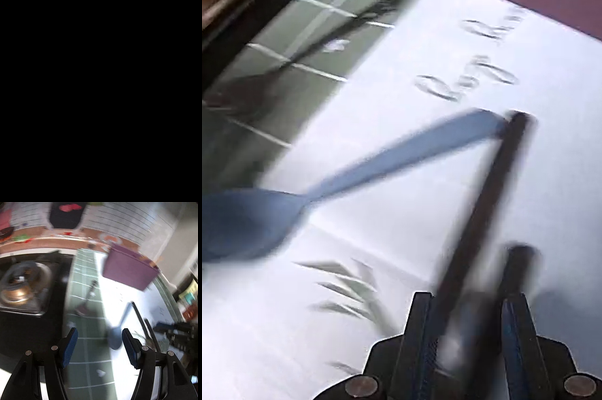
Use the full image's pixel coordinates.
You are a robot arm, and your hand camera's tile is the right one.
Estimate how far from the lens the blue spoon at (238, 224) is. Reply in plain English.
The depth is 18.9 centimetres.
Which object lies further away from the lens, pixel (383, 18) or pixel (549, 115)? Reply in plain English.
I think pixel (383, 18).
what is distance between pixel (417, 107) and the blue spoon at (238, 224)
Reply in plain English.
That's roughly 10.3 centimetres.
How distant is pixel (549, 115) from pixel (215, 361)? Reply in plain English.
That's roughly 18.6 centimetres.
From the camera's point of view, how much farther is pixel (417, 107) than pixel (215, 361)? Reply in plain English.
Depth difference is 4.2 centimetres.
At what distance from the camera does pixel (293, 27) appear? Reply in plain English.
25.2 centimetres, roughly.
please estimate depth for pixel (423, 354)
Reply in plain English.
I'd say 9.4 centimetres.
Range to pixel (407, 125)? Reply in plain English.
Depth: 19.6 centimetres.
